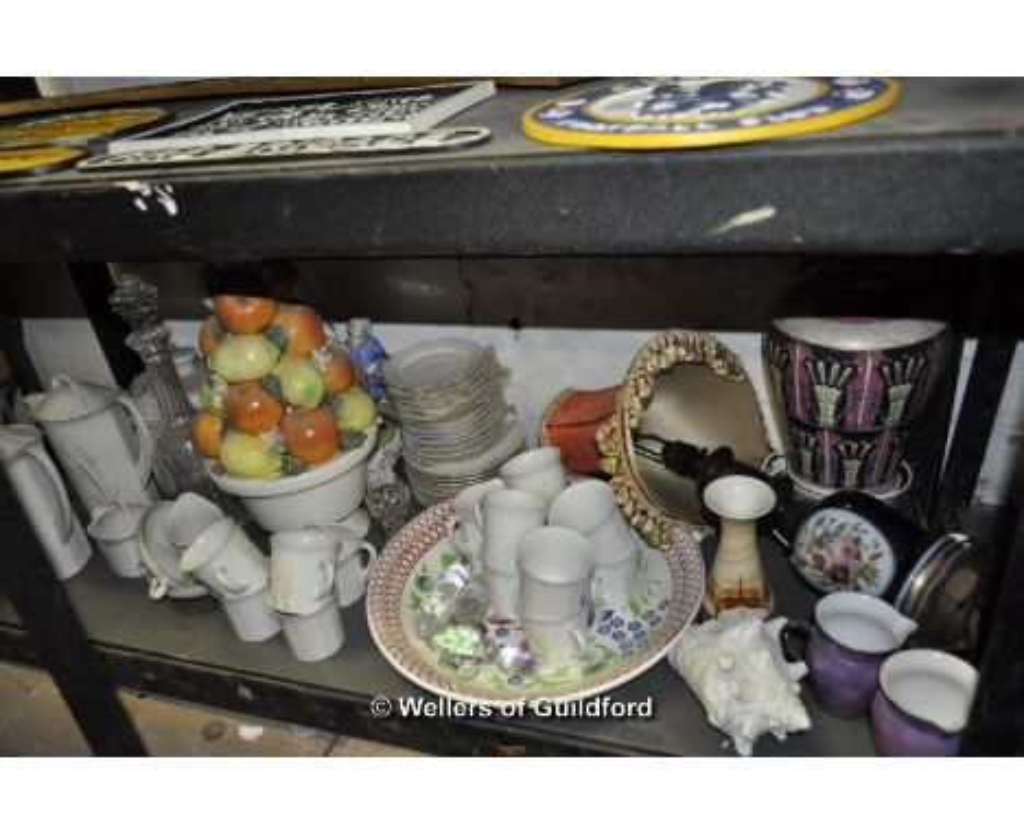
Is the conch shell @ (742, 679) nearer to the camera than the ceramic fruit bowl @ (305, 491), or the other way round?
Going with the conch shell.
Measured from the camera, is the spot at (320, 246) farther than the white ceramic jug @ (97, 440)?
No
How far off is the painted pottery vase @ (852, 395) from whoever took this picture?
Estimated at 124.0cm.
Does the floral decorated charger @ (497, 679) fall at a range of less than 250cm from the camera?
Yes
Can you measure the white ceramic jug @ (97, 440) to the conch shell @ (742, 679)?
About 91.0cm apart.
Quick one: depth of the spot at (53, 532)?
Approximately 153.9cm.
